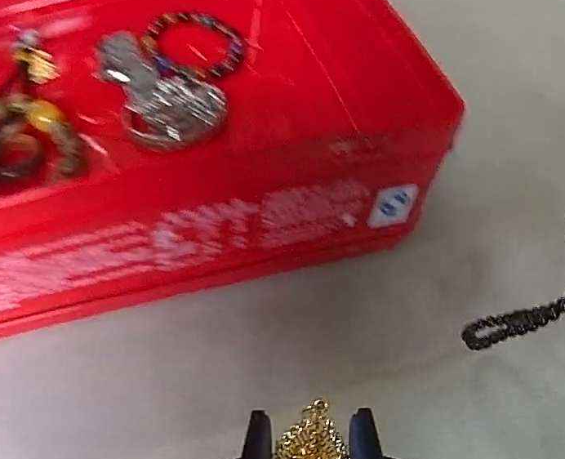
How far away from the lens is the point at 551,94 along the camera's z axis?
11.76 inches

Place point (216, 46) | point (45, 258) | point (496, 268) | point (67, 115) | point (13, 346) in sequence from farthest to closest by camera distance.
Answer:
point (216, 46) → point (67, 115) → point (496, 268) → point (13, 346) → point (45, 258)

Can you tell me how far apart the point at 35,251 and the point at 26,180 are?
0.292 feet

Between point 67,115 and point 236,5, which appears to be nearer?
point 67,115

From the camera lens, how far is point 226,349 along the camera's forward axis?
0.170m

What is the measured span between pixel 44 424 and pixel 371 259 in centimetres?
13.8

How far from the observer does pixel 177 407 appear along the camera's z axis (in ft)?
0.512

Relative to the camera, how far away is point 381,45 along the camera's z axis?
0.665 ft

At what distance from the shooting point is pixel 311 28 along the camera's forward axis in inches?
10.99

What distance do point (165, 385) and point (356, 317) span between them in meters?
0.074

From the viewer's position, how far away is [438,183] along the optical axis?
0.751ft

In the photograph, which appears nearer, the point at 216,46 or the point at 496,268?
the point at 496,268

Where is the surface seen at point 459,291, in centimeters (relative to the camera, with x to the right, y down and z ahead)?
(7.2, 2.4, 19.4)

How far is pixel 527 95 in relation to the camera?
291mm

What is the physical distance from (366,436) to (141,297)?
99mm

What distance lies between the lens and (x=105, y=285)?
15.8cm

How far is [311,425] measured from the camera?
0.122 metres

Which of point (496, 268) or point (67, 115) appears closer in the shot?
point (496, 268)

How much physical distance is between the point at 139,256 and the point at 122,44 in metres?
0.146

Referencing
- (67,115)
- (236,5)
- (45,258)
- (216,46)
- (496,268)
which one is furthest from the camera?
(236,5)

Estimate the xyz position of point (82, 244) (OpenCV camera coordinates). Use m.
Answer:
(-0.059, 0.003, 0.138)

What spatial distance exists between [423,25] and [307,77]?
0.392 ft

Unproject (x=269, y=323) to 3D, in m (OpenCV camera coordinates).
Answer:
(-0.005, 0.034, 0.177)
